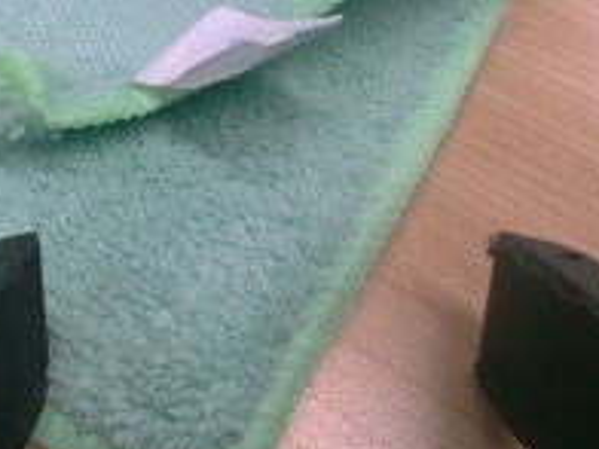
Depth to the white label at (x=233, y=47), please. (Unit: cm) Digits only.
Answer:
10.2
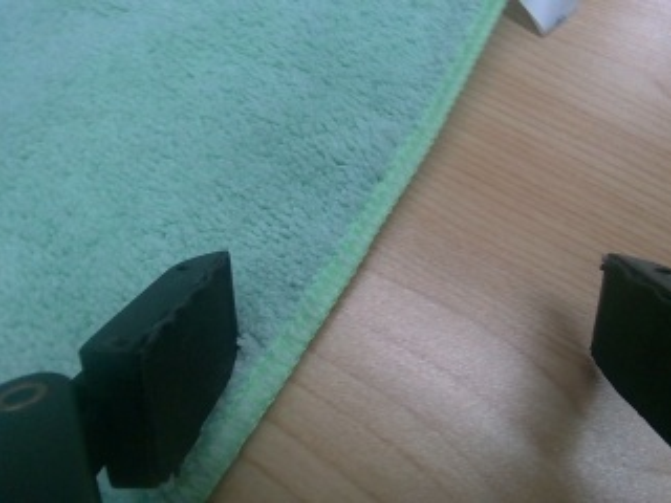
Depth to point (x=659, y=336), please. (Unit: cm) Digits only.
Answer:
6.8
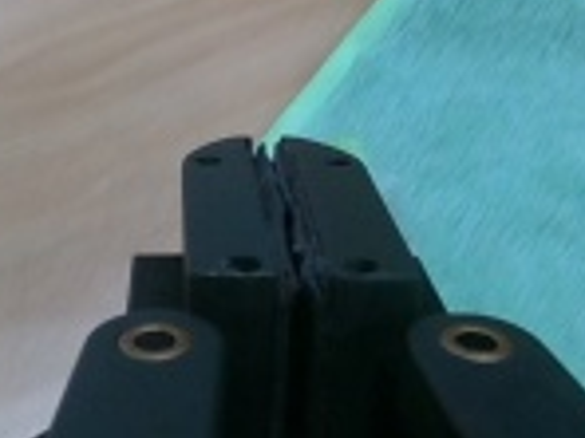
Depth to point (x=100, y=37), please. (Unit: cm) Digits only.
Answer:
21.1
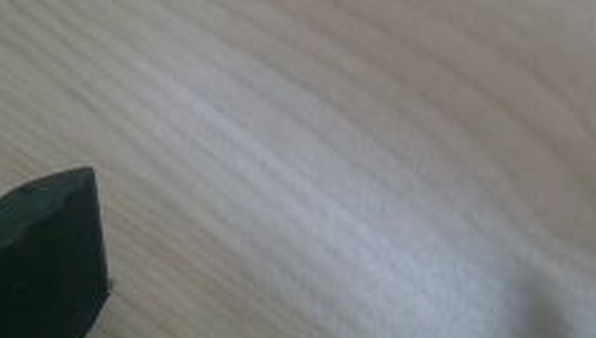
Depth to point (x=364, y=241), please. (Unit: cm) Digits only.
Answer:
12.4
